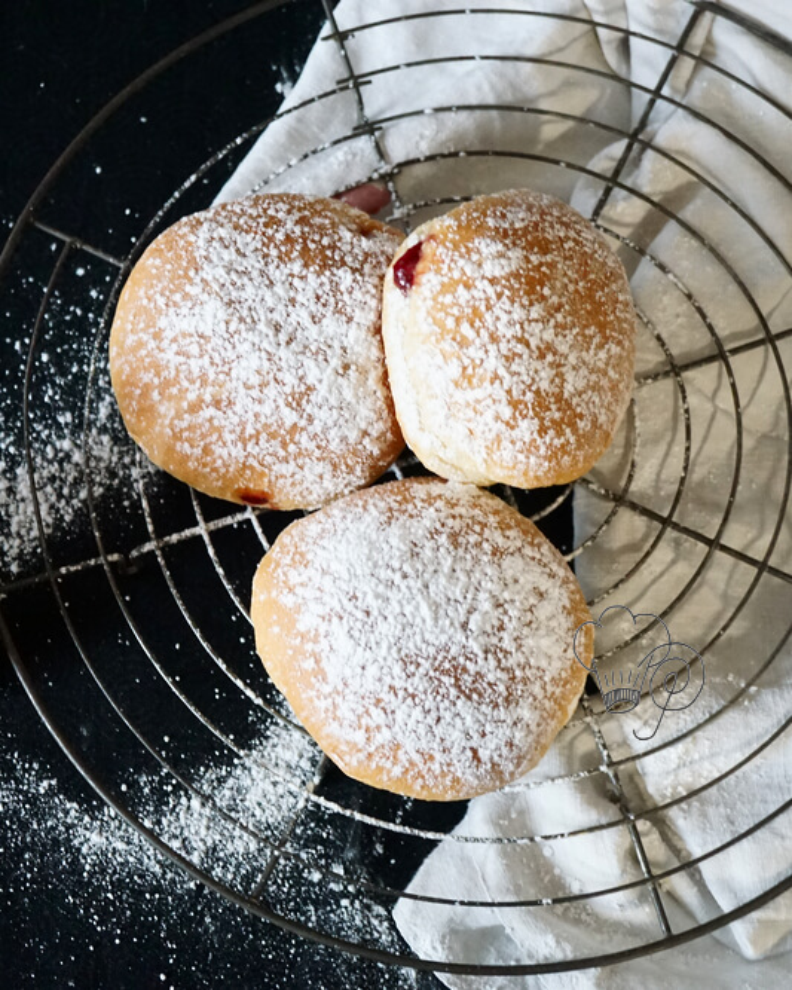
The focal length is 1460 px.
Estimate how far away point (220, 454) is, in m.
0.372
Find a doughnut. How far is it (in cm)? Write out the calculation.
Pixel: (424, 635)
Endpoints: (275, 543), (560, 727)
Size in the image = √((560 − 275)² + (727 − 543)²) = 339 px
Actual size ≈ 8.5 cm
Depth = focal length × actual size / size in the image = 1460 × 8.5 / 339 = 36.6 cm
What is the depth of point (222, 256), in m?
0.369
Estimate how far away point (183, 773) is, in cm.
42.8
